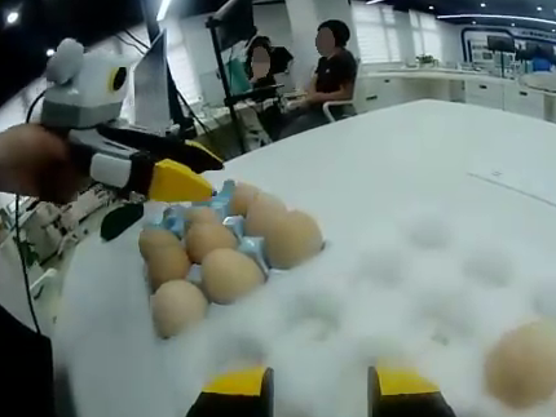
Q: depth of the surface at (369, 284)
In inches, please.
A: It's roughly 6 in from the lens.
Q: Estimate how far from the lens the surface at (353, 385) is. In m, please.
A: The camera is 0.10 m from the surface at (353, 385).
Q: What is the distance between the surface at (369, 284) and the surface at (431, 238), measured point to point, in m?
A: Close to 0.06 m.
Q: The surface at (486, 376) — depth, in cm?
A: Maybe 7 cm.
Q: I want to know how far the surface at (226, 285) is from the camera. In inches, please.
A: 7 in.
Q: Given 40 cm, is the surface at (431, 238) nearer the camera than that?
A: yes
